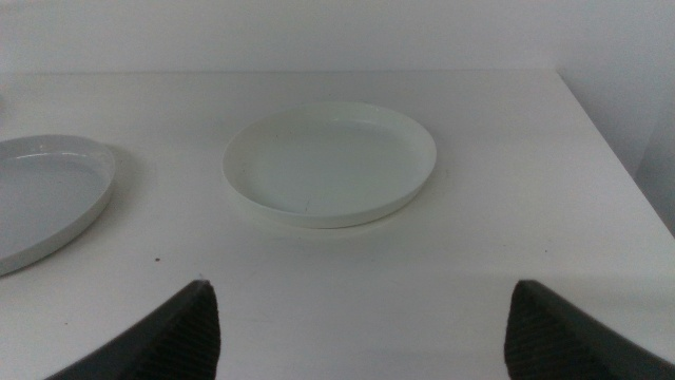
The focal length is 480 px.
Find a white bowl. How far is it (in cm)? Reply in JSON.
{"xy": [329, 162], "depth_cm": 43.1}
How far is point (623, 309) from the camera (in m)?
0.29
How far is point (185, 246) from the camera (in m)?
0.35
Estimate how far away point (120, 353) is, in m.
0.08
